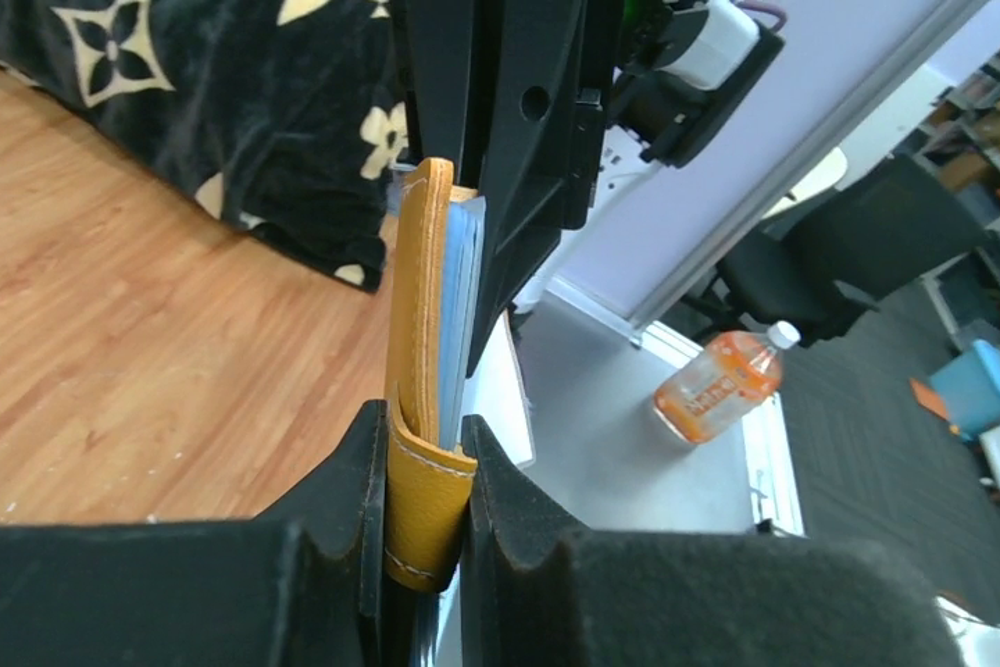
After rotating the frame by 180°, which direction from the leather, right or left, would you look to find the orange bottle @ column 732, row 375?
left
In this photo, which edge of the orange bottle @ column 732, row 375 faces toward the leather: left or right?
left
